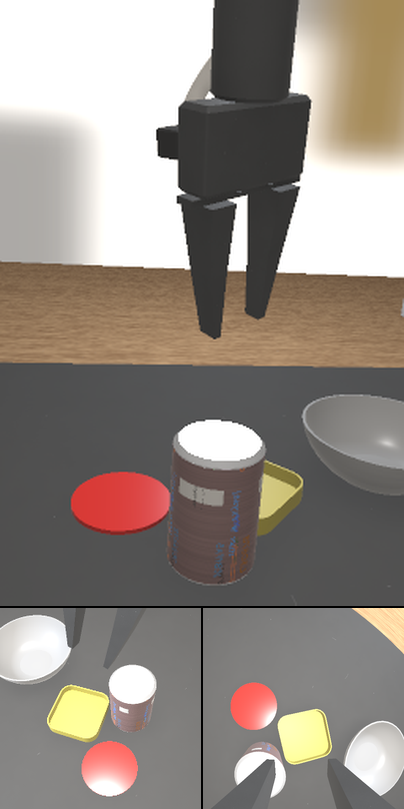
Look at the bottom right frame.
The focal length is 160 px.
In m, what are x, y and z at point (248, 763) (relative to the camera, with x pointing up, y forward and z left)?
(-0.074, 0.199, 0.075)

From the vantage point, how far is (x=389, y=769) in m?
0.338

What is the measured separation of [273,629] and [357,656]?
8.47 inches

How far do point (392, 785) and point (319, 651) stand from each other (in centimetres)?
36.0

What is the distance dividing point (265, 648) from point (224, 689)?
124 mm

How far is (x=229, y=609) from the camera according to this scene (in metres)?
0.312

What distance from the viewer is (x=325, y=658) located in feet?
1.155

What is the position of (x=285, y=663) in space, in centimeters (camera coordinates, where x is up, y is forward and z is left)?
(9.7, 33.2, 3.9)

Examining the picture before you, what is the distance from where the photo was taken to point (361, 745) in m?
0.351

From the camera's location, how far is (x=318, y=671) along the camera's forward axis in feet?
1.134

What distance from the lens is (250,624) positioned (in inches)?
12.64

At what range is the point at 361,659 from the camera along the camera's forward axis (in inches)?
14.66

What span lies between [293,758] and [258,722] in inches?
4.02

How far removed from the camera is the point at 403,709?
1.284 ft

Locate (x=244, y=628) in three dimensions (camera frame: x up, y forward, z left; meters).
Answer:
(0.184, 0.318, 0.136)

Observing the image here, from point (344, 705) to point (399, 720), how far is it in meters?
0.182

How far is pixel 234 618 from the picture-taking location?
314 millimetres
